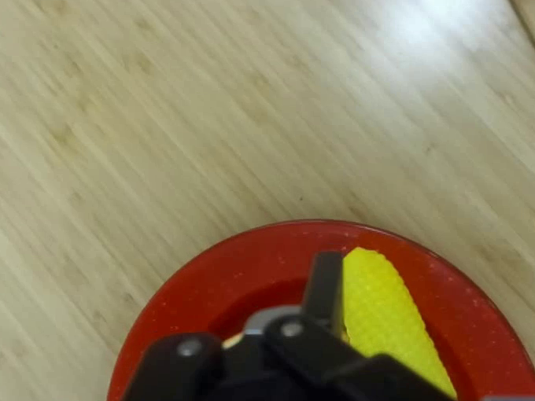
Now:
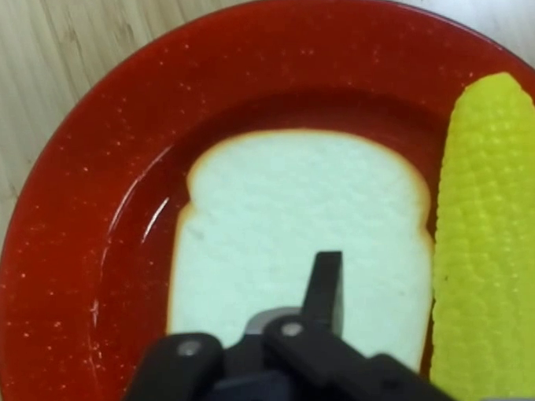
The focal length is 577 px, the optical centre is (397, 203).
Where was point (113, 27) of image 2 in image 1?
[120, 299]
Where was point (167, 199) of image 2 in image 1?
hidden
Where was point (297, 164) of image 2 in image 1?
hidden
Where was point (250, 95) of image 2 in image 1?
[216, 316]
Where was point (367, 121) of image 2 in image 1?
[296, 299]
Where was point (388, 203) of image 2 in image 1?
hidden
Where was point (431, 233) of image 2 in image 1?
hidden
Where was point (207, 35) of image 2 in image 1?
[174, 293]
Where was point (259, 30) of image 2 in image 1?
[203, 276]
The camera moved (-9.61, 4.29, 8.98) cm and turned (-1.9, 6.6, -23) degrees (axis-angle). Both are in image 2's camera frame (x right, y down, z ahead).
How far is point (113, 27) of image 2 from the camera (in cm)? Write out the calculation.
Match in image 1: (120, 299)
Lens distortion: small
Without the rotation = (120, 299) rotated by (1.9, -6.6, 23) degrees = (22, 149)
Parallax in y = 149 - 27 = 122 px
Pixels from centre = 149 - 203 = -54 px
Depth = (focal length · move down - pixels from centre · move ahead) / parallax = (577 · 4.29 - (-54) · 8.98) / 122 = (2475.33 - (-484.92)) / 122 = 2960.25 / 122 = 24.3 cm
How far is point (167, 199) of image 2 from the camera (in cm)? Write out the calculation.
Match in image 1: hidden, so can't triangulate
Estimated depth ≈ 23.3 cm
